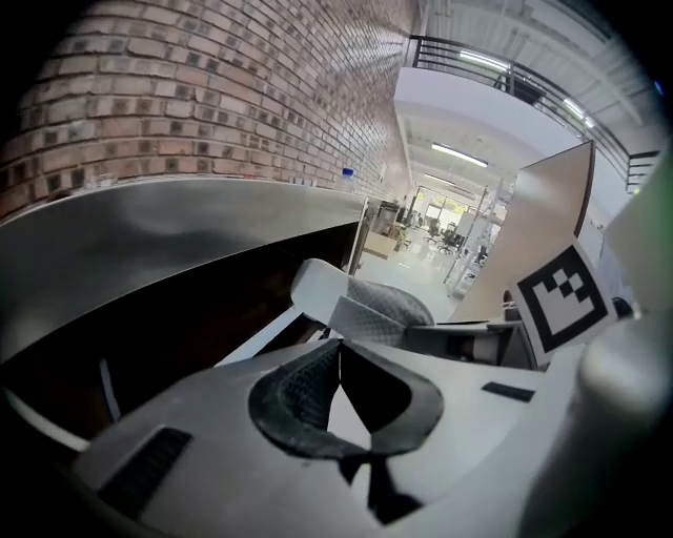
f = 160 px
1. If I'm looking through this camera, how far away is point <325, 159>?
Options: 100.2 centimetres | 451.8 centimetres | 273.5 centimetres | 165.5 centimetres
100.2 centimetres
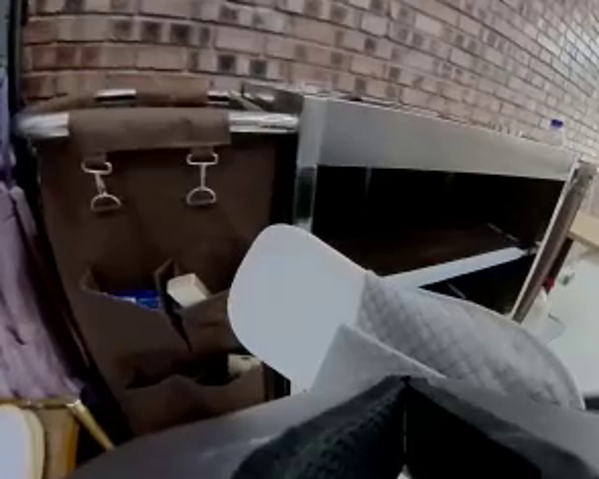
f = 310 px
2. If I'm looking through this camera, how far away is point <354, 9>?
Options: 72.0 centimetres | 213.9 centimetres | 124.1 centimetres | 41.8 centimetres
72.0 centimetres
